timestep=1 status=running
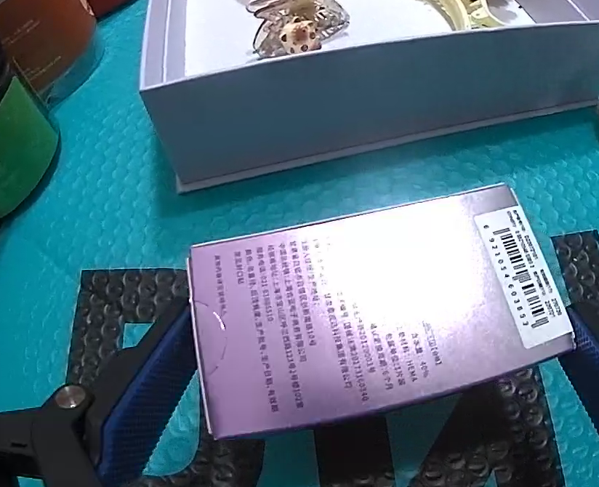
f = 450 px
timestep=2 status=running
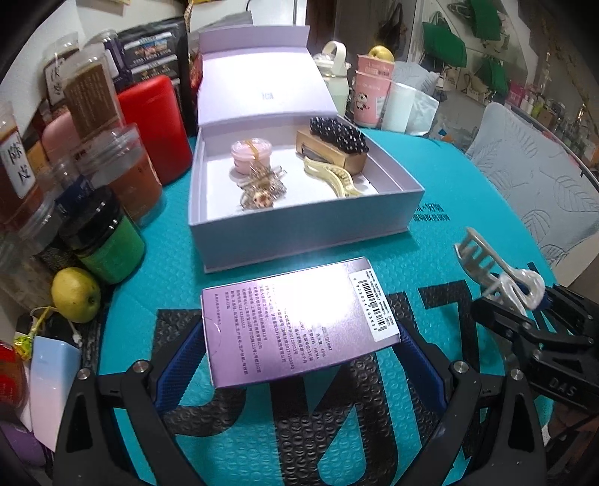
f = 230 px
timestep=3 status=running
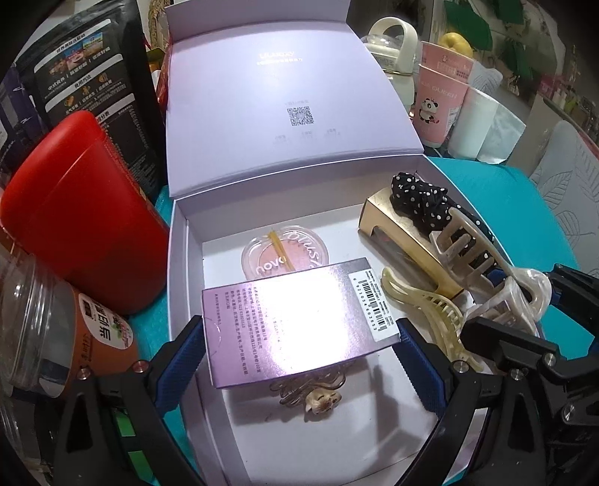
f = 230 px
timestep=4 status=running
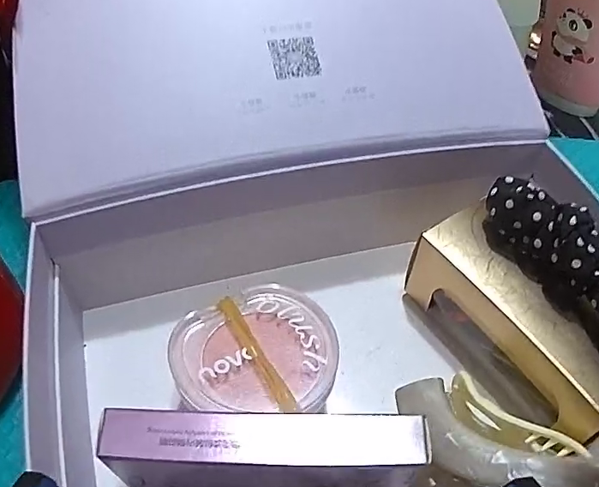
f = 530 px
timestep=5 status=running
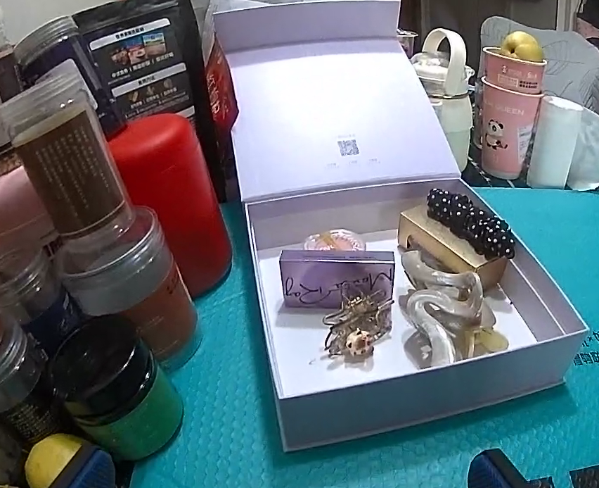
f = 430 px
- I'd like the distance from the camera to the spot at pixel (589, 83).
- The z-distance from the camera to the spot at pixel (589, 83) is 23 inches.
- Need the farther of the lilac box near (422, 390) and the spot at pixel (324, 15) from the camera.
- In terms of distance to the camera, between the lilac box near (422, 390) and the spot at pixel (324, 15) the larger belongs to the spot at pixel (324, 15).
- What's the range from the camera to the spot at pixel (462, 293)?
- The range from the camera to the spot at pixel (462, 293) is 12 inches.
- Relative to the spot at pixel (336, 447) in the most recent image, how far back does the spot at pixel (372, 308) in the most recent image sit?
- The extra depth of the spot at pixel (372, 308) in the most recent image over the spot at pixel (336, 447) in the most recent image is 3 inches.
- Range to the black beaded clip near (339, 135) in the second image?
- The distance between the lens and the black beaded clip near (339, 135) in the second image is 10 inches.
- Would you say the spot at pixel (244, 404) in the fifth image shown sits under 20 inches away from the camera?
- yes
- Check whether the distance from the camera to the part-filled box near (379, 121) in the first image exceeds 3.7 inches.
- yes
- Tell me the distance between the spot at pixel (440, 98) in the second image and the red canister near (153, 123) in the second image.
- A straight line from the spot at pixel (440, 98) in the second image to the red canister near (153, 123) in the second image would be 92 inches long.
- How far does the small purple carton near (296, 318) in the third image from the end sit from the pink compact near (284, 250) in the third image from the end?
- Straight-line distance, the pink compact near (284, 250) in the third image from the end to the small purple carton near (296, 318) in the third image from the end: 2 inches.
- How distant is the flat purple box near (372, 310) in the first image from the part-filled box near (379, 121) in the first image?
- The actual distance between the part-filled box near (379, 121) in the first image and the flat purple box near (372, 310) in the first image is close to 4 inches.
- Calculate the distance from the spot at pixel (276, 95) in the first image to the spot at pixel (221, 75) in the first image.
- The real-world distance between the spot at pixel (276, 95) in the first image and the spot at pixel (221, 75) in the first image is approximately 1 inch.
